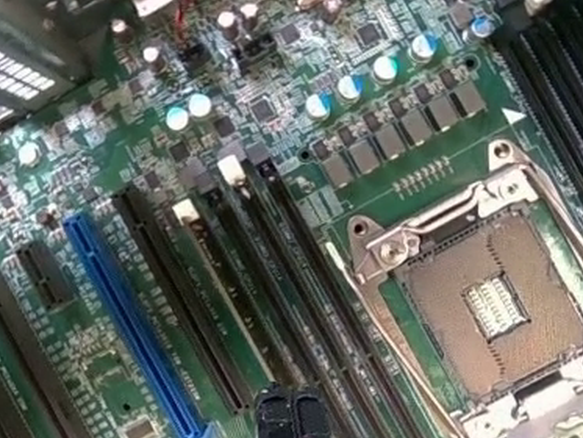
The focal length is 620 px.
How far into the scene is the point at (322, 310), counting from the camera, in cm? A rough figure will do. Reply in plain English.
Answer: The distance from the camera to the point at (322, 310) is 22 centimeters.
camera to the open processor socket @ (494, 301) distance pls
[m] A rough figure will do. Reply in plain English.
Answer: The range from the camera to the open processor socket @ (494, 301) is 0.22 meters.
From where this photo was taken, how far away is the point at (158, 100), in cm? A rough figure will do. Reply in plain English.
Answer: Along the camera's viewing axis, the point at (158, 100) is 22 centimeters out.
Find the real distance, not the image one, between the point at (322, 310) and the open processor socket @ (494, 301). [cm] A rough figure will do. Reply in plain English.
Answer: The 3D distance between the point at (322, 310) and the open processor socket @ (494, 301) comes to 6 centimeters.
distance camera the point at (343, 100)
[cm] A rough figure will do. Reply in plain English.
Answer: Seen from the camera, the point at (343, 100) lies at a depth of 22 centimeters.
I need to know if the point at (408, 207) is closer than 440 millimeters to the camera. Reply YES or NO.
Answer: YES.
